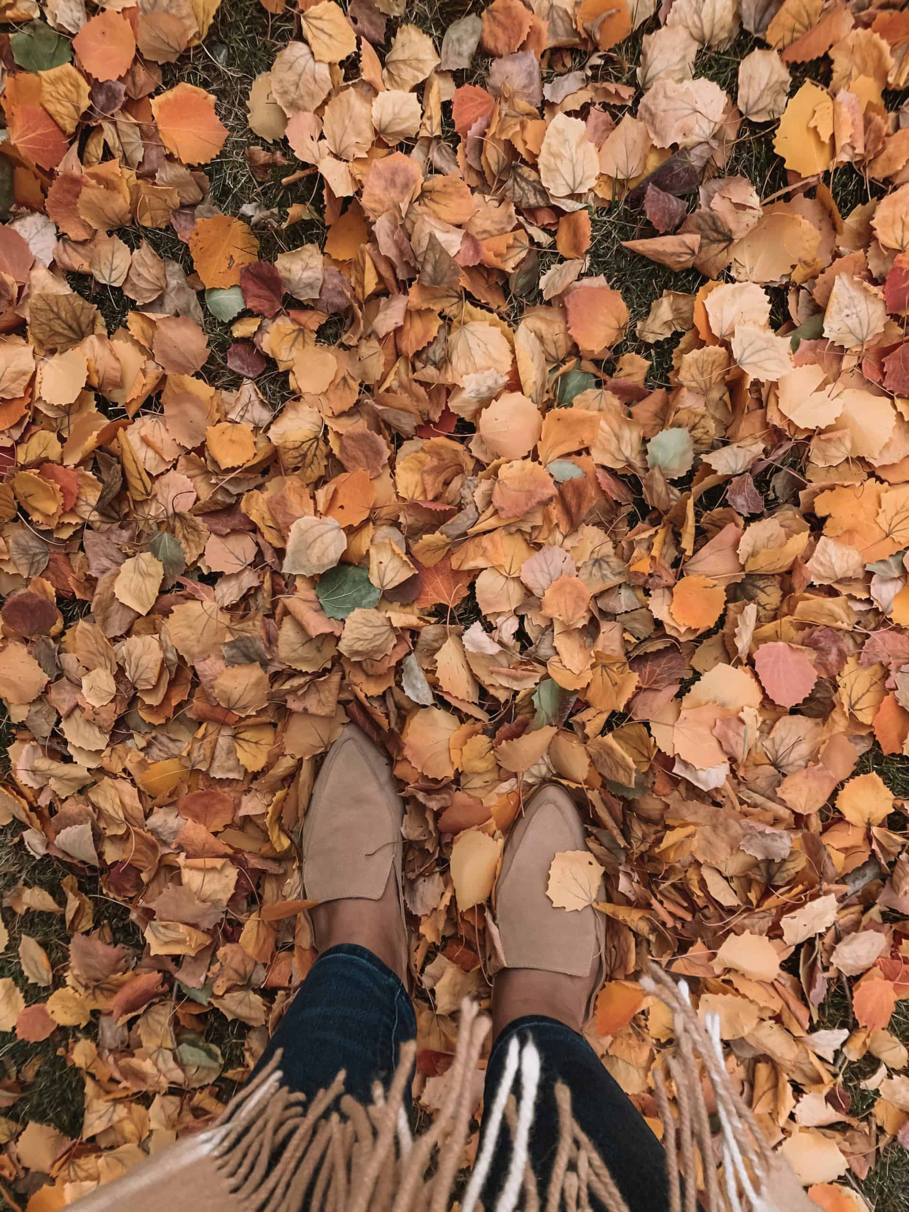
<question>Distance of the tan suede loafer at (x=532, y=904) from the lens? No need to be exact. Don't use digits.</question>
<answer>Eighty centimetres</answer>
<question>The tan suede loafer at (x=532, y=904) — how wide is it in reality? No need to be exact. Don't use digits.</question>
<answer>Nine centimetres</answer>
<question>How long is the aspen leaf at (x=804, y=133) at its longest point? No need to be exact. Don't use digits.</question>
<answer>Eight centimetres</answer>
